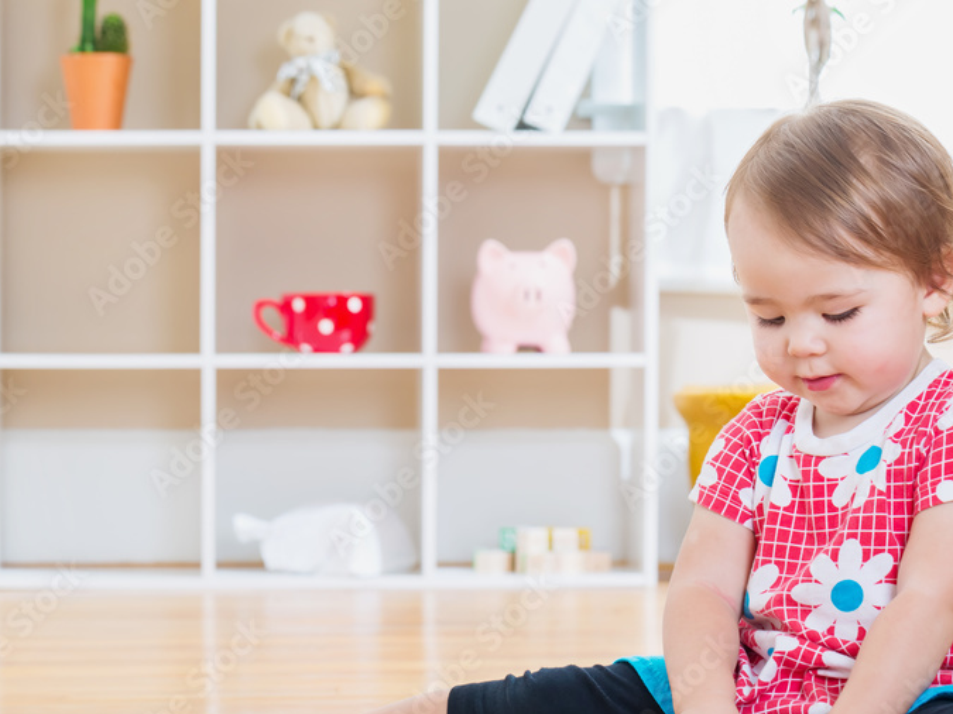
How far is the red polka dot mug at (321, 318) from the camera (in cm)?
643.1
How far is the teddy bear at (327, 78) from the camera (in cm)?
643.5
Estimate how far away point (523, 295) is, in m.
6.45
